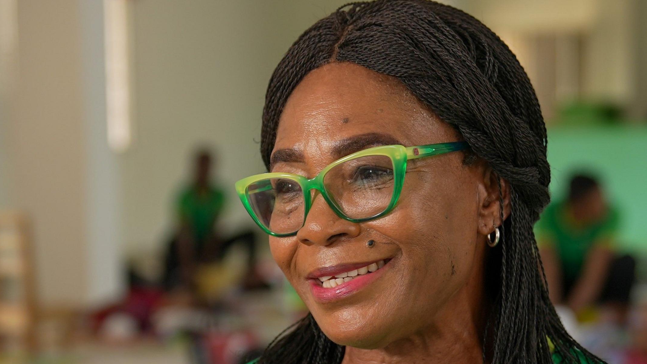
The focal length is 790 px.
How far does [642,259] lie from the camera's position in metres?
7.49

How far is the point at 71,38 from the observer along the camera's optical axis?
19.4 ft

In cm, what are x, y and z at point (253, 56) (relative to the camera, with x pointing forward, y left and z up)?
(1183, 105, 189)

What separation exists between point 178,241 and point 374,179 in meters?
5.62

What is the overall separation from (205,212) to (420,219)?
5587 millimetres

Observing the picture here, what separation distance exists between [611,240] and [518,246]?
3.58 m

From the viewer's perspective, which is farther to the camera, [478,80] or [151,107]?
[151,107]

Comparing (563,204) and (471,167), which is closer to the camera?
(471,167)

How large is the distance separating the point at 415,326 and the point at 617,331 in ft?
12.0

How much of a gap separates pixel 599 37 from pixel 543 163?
8.96 meters

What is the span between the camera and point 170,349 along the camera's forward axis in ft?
16.9

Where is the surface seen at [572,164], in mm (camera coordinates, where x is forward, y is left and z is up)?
(7969, -2518, 182)

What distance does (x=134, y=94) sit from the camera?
9.25m

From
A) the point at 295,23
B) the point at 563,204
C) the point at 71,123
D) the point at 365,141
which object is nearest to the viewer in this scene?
the point at 365,141

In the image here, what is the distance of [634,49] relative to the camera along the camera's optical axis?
9.28 meters

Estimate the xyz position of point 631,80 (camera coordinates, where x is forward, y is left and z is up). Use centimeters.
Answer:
(916, -357, 118)

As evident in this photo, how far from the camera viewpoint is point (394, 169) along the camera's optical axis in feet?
3.31

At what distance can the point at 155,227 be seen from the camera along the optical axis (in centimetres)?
972

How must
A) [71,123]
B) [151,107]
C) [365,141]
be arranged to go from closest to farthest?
[365,141]
[71,123]
[151,107]

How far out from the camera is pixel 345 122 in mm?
1049

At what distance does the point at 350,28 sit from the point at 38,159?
5451mm

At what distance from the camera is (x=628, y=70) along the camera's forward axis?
9168 millimetres

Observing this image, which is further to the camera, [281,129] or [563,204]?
[563,204]
